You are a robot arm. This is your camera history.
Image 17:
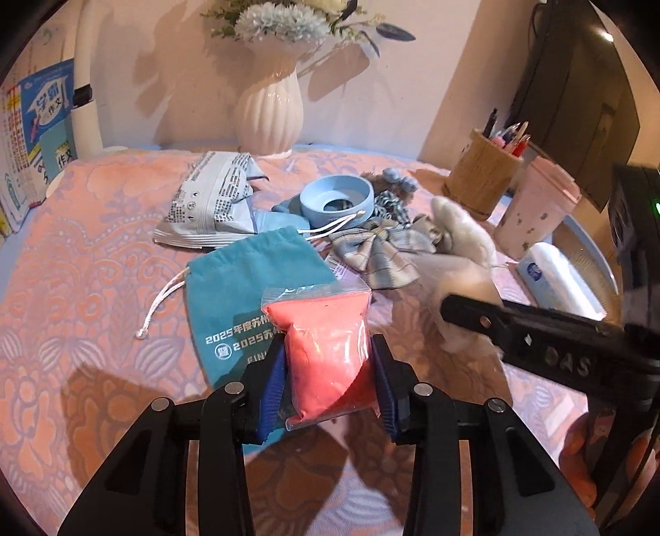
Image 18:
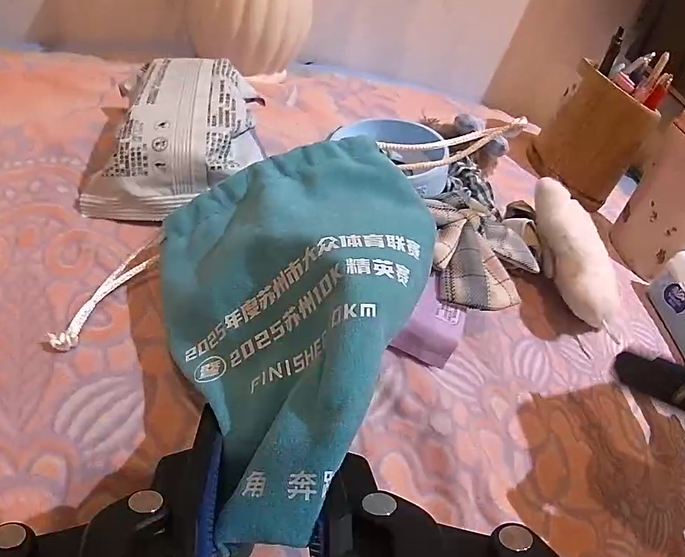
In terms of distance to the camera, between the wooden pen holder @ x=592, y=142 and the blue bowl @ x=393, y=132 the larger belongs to the wooden pen holder.
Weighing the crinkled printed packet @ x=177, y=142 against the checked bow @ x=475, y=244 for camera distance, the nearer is the crinkled printed packet.
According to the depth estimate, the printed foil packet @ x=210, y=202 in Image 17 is 16.1 centimetres from the camera.
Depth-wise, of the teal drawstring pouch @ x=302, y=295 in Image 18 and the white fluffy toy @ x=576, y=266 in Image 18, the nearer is the teal drawstring pouch.
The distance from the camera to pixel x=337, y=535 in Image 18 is 7.0 centimetres.
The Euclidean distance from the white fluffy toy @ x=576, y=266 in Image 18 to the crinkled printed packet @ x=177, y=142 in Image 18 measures 20.2 centimetres.
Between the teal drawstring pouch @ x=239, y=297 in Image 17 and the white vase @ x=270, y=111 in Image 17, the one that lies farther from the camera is the white vase.
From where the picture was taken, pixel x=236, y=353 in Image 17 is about 13.0 centimetres away.
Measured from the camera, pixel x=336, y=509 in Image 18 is 7.6 centimetres away.
